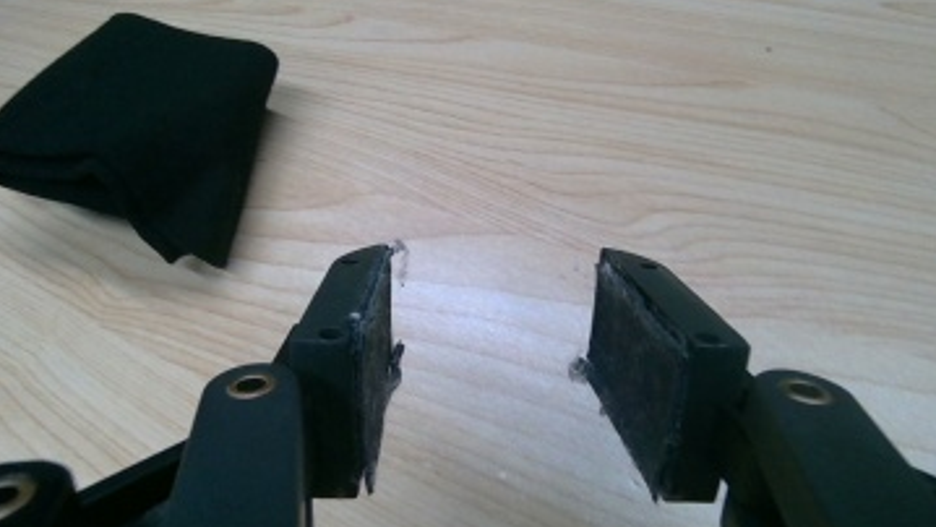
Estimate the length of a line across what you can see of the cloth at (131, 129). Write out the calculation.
Real size: about 8.7 cm
Edges: (11, 97), (253, 163)
Size in pixels = sqrt((253 - 11)^2 + (163 - 97)^2) = 251 px
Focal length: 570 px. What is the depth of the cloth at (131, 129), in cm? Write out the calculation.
Depth = focal length * real size / size in pixels = 570 * 8.7 / 251 = 19.8 cm
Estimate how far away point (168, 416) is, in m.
0.170
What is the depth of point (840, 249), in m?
0.168
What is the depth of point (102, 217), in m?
0.223
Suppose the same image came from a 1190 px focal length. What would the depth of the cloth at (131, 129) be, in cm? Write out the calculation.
Depth = focal length * real size / size in pixels = 1190 * 8.7 / 251 = 41.2 cm
